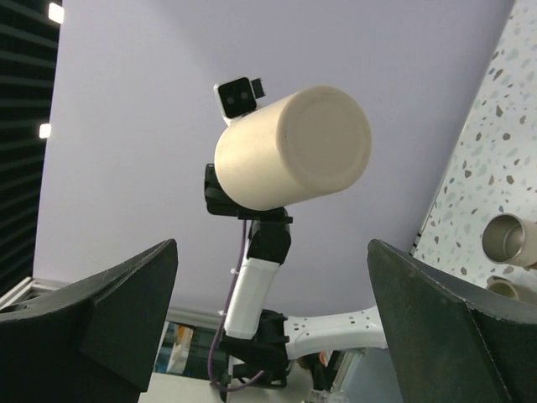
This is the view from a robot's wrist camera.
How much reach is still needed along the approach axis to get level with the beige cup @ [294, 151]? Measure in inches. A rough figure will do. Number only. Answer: 2
